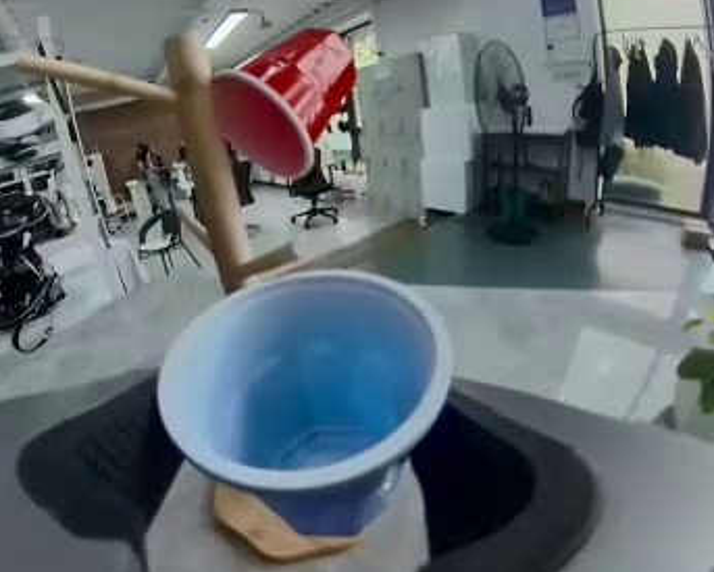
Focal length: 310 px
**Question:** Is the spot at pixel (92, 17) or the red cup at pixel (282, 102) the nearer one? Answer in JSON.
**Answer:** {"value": "red cup at pixel (282, 102)"}

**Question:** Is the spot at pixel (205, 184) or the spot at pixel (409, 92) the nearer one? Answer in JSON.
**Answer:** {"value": "spot at pixel (205, 184)"}

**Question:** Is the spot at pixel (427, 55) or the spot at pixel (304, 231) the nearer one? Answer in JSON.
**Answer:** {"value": "spot at pixel (427, 55)"}

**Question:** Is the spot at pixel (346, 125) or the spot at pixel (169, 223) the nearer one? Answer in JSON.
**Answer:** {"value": "spot at pixel (169, 223)"}

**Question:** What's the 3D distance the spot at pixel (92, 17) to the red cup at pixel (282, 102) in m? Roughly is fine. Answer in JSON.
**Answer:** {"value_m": 3.9}

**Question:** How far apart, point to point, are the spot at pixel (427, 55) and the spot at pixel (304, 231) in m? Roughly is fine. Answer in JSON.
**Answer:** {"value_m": 2.3}

